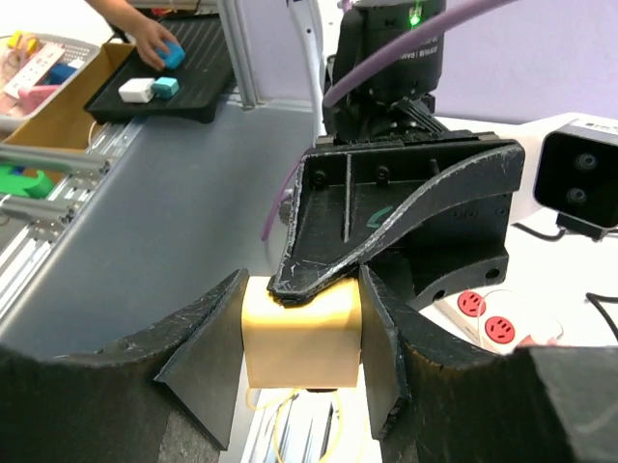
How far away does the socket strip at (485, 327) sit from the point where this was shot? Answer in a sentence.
The camera is separated from the socket strip at (485, 327) by 0.479m.
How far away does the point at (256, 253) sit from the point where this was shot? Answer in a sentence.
The camera is separated from the point at (256, 253) by 0.598m.
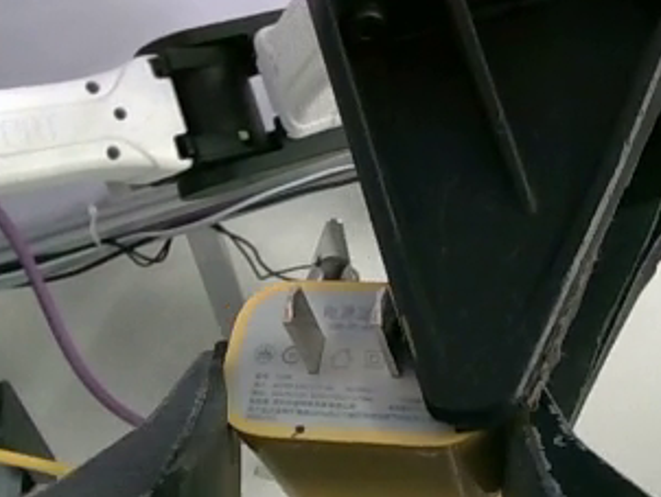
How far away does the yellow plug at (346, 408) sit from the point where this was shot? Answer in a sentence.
The camera is separated from the yellow plug at (346, 408) by 0.121m.
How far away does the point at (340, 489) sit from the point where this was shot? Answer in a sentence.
The camera is separated from the point at (340, 489) by 0.135m.
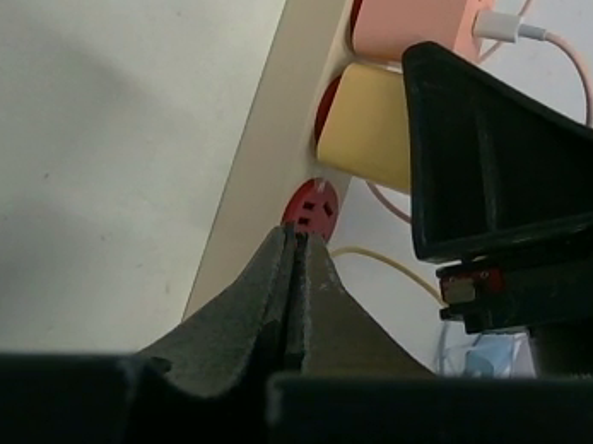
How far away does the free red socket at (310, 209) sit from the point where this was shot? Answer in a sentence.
The camera is separated from the free red socket at (310, 209) by 0.268m.
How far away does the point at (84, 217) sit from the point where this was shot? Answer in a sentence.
The camera is separated from the point at (84, 217) by 0.221m.
